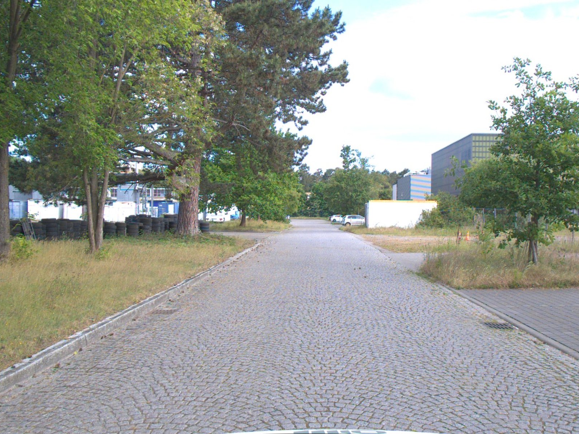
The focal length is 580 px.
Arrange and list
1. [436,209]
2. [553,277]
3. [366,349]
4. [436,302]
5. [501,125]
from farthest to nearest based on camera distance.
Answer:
[436,209] → [501,125] → [553,277] → [436,302] → [366,349]

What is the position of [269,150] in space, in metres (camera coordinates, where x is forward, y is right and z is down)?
(32.80, -1.10, -3.52)

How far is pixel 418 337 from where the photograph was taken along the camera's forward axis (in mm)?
7650

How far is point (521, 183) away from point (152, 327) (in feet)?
31.9

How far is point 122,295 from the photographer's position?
32.6 feet

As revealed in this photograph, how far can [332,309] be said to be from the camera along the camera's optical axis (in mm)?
9913

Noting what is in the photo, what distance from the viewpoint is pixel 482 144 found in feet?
216

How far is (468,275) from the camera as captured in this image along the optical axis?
13.9 m

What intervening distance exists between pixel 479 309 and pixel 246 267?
925 centimetres

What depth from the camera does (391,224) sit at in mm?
52200

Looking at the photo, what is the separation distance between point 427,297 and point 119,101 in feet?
31.2

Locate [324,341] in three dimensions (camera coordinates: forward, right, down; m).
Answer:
(7.39, 0.44, 1.50)

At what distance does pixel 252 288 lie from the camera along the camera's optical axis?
42.4 feet

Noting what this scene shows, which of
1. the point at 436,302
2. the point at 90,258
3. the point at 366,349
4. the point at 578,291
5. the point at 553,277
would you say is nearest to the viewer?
the point at 366,349

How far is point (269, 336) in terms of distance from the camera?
25.4 feet

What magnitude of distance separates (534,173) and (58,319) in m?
12.8

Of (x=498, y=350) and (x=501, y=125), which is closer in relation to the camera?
(x=498, y=350)

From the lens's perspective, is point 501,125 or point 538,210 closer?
point 538,210

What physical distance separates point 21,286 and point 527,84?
12.5 metres

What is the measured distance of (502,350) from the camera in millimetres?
7181

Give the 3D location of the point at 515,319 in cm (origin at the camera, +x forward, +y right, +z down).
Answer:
(960, 375, 163)

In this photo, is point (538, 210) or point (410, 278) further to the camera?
point (410, 278)

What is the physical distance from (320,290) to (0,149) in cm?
737
